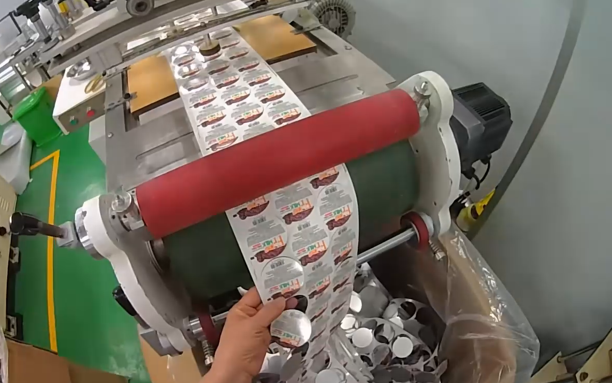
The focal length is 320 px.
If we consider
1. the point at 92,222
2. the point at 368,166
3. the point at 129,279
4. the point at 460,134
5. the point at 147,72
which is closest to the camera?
the point at 92,222

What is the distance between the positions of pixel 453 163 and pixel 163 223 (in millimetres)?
417

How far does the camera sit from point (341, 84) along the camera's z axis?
0.521 metres

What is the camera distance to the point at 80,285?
1.459 m

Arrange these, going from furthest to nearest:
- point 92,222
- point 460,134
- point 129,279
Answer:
1. point 460,134
2. point 129,279
3. point 92,222

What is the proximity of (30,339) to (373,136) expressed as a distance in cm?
198.8

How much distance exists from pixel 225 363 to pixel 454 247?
53.2 centimetres

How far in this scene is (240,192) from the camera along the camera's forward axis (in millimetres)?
362

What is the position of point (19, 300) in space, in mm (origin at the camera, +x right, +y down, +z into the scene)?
(-1754, 670, 1297)

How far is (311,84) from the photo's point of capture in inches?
20.69

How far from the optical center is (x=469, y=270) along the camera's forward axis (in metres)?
0.605

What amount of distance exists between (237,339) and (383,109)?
1.077ft

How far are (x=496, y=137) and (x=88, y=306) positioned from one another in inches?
76.95

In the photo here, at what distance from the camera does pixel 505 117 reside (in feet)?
1.828

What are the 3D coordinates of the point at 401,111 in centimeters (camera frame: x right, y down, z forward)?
(12.7, -10.4, 39.4)

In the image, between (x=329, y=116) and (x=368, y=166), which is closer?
(x=329, y=116)

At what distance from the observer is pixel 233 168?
35.0cm

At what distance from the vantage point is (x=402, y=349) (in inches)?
29.64

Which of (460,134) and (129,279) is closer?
(129,279)

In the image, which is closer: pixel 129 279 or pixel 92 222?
pixel 92 222

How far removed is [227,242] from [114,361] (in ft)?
4.384

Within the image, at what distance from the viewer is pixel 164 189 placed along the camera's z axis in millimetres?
331

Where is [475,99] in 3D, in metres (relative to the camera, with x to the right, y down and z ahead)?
(0.348, -0.184, 0.558)
